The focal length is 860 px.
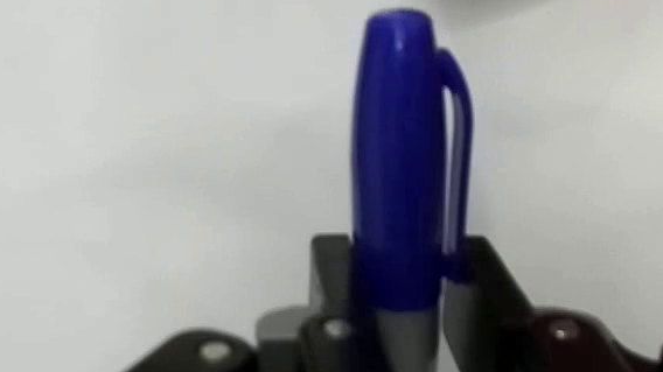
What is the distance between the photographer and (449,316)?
168 mm

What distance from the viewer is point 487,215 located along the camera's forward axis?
0.991ft

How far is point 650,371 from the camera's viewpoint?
0.131 m

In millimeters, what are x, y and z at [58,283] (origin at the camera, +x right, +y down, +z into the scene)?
(-112, 40, 342)

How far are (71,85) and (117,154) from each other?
0.038 m

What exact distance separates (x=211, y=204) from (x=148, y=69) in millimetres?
64

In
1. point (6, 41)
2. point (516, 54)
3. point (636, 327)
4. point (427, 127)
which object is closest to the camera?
point (427, 127)

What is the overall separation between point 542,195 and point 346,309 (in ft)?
0.581

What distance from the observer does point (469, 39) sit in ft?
1.024

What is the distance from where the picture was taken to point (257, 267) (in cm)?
32.1

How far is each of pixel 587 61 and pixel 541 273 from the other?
0.074 meters

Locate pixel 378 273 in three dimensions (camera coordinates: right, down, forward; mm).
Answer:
(8, 16, 158)

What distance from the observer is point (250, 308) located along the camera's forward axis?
0.319m

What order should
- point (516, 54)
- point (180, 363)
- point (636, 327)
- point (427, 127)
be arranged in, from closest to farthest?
point (180, 363), point (427, 127), point (636, 327), point (516, 54)

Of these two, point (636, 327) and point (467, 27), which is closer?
point (636, 327)

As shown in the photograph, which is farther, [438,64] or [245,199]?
[245,199]

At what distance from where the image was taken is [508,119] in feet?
1.000

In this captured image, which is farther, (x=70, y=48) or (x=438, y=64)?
(x=70, y=48)

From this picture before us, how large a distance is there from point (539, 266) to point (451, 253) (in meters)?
0.140

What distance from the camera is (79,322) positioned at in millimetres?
337

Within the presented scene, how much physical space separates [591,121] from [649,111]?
0.018 meters

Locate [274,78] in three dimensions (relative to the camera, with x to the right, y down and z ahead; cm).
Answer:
(-2.2, -4.1, 33.0)

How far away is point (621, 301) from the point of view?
0.287 meters
